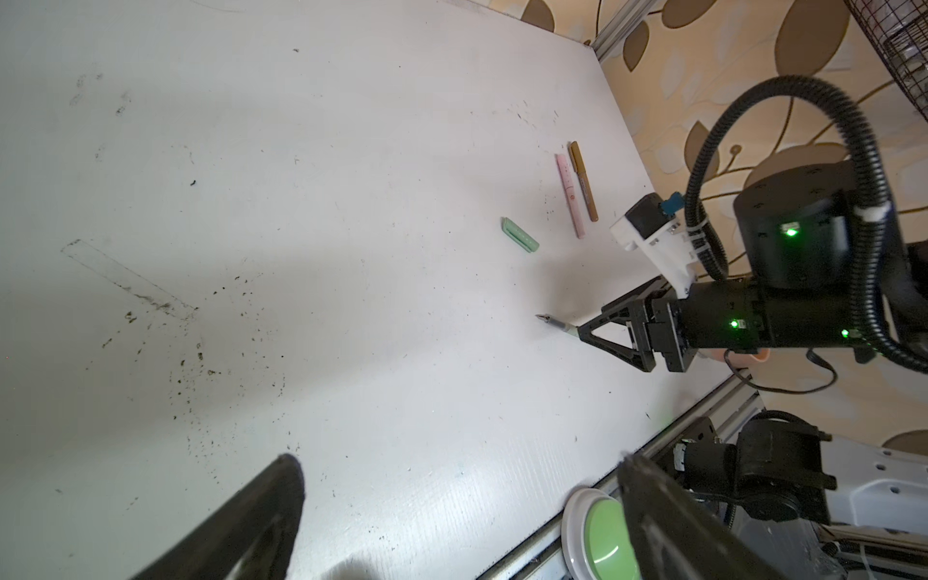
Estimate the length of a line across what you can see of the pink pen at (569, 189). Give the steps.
Real size ≈ 14.3 cm
Opposite edges: (560, 154), (582, 238)
Size in pixels = √((582 - 560)² + (238 - 154)²) = 87 px
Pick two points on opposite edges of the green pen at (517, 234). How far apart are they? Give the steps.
Real size ≈ 5.7 cm
Opposite edges: (502, 221), (536, 250)
Size in pixels = √((536 - 502)² + (250 - 221)²) = 45 px
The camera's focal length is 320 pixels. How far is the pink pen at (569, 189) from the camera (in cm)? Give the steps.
Depth = focal length · real size / size in pixels = 320 · 14.3 / 87 = 52.6 cm
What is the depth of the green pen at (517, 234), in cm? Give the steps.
Depth = focal length · real size / size in pixels = 320 · 5.7 / 45 = 40.5 cm
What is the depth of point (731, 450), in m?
0.397
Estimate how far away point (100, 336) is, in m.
0.216
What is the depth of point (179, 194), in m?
0.263
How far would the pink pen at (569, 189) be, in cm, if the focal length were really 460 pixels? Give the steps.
Depth = focal length · real size / size in pixels = 460 · 14.3 / 87 = 75.6 cm
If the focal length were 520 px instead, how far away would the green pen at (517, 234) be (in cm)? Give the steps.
Depth = focal length · real size / size in pixels = 520 · 5.7 / 45 = 65.9 cm
